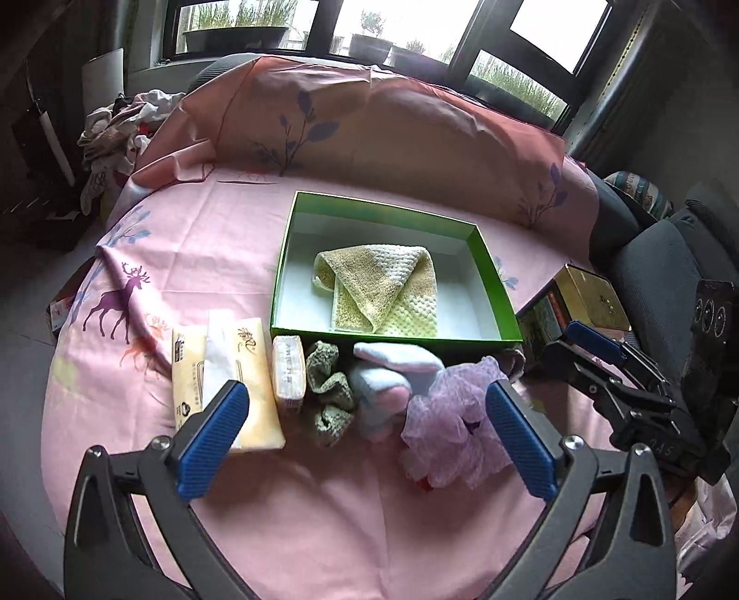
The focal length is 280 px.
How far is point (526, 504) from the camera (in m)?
0.240
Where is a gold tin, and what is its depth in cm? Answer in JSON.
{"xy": [590, 299], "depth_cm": 26.8}
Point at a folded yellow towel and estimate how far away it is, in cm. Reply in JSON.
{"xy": [379, 292], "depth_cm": 33.3}
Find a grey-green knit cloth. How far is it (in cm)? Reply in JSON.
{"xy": [329, 392], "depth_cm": 22.4}
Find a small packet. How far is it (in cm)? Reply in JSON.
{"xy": [288, 375], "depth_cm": 21.0}
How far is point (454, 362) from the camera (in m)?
0.314
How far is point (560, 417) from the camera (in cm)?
32.7
